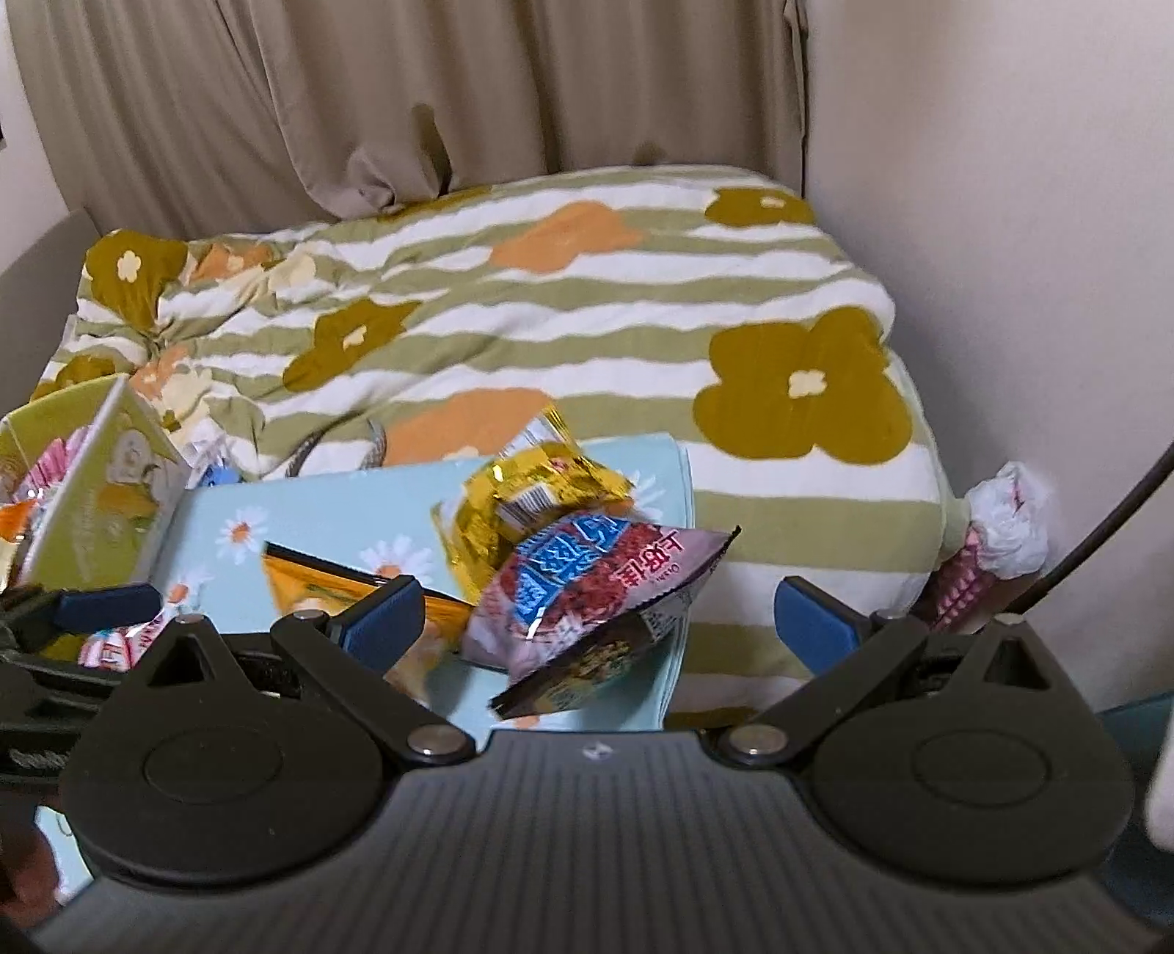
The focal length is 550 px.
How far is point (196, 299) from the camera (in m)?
0.94
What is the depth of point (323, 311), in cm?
90.3
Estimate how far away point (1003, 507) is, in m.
0.57
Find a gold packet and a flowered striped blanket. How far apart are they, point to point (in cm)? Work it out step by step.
Gold packet: pixel (540, 478), depth ≈ 29.0 cm
Flowered striped blanket: pixel (690, 303), depth ≈ 75.8 cm
Offset in the image plane ≈ 28.6 cm
Depth offset = 75.8 − 29.0 = 46.8 cm
Total distance = √(offset in the image plane² + depth offset²) = √(28.6² + 46.8²) = 54.8 cm
